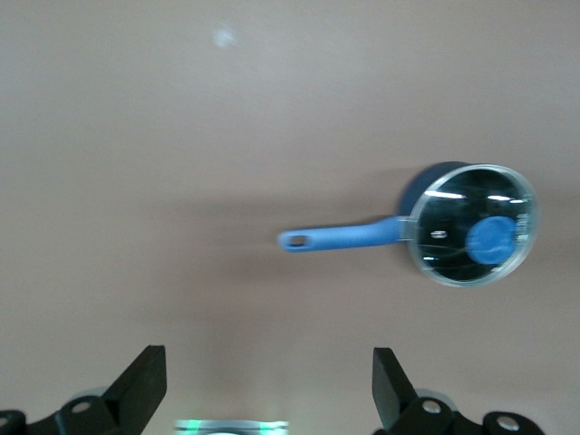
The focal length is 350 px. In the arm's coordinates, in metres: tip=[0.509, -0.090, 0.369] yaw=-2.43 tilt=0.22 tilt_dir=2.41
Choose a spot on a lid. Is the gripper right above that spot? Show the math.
Lid: at (474, 219)
Spot straight below the gripper: (277, 186)
Gap right in the picture ≈ 0.258 m
Gap up in the picture ≈ -0.032 m
Picture right, in the arm's axes = (cos(yaw), sin(yaw)) = (cos(-2.43), sin(-2.43)) = (-0.757, -0.653)
Picture up, in the arm's axes = (-sin(yaw), cos(yaw)) = (0.653, -0.757)
Move = gap right × picture right + gap up × picture up = 0.258 × (-0.757, -0.653) + (-0.032) × (0.653, -0.757) = (-0.216, -0.144) m
Target = tip + move = (0.509, -0.090) + (-0.216, -0.144) = (0.293, -0.234) m
Distance to move = √((-0.216)² + (-0.144)²) = 0.260 m
Lined up (within 0.02 m)? 0.260 ≥ 0.02, so no
